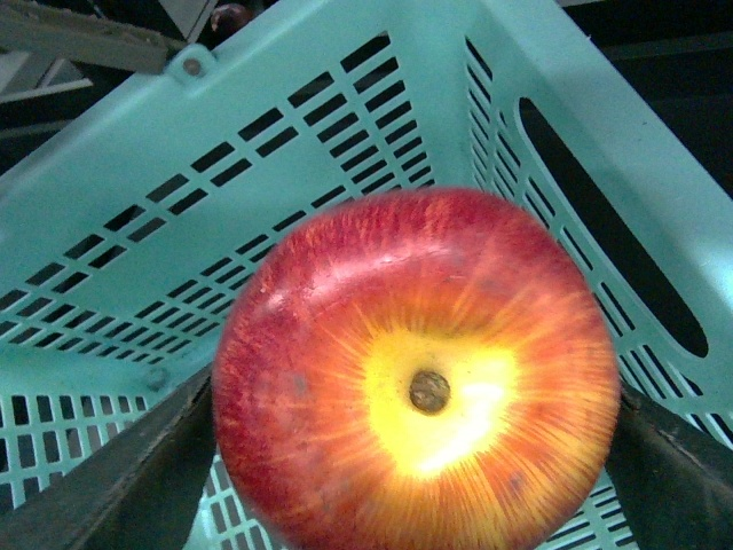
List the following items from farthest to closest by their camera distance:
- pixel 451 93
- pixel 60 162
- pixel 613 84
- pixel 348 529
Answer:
pixel 451 93 > pixel 60 162 > pixel 613 84 > pixel 348 529

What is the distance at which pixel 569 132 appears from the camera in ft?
0.482

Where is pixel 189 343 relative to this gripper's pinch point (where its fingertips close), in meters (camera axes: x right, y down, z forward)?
(-0.148, 0.027, 0.259)

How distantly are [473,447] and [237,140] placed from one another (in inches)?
7.85

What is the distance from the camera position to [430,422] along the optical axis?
0.235 feet

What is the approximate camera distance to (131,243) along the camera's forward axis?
9.84 inches

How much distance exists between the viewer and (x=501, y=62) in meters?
0.176

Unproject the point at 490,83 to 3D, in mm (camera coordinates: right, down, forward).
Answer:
(53, -84, 194)

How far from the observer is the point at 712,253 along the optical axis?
113 mm

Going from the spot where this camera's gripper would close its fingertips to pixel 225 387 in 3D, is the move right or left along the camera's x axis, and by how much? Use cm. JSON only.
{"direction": "left", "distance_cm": 3.1}

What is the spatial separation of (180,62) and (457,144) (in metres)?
0.161

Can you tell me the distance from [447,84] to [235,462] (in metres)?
0.215

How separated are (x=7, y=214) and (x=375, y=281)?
0.219 m

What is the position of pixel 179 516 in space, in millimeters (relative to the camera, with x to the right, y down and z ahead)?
(-32, 40, 77)

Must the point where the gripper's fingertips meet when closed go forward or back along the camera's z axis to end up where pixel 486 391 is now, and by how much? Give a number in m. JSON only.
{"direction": "back", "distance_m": 0.028}

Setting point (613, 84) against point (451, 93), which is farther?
point (451, 93)

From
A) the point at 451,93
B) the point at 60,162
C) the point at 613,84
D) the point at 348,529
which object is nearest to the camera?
the point at 348,529

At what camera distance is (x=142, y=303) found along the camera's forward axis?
0.961ft

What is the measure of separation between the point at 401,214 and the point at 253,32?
16.8cm

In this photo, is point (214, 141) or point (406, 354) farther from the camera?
point (214, 141)

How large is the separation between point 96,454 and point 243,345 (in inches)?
1.07

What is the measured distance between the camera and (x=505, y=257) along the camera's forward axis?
0.071 m

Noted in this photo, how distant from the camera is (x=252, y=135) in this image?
0.785 ft

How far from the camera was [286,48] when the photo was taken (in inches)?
7.89

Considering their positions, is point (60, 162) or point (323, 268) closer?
point (323, 268)

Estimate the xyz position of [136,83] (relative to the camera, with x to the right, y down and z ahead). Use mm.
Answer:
(-100, -86, 197)

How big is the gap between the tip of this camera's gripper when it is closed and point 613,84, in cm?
11.3
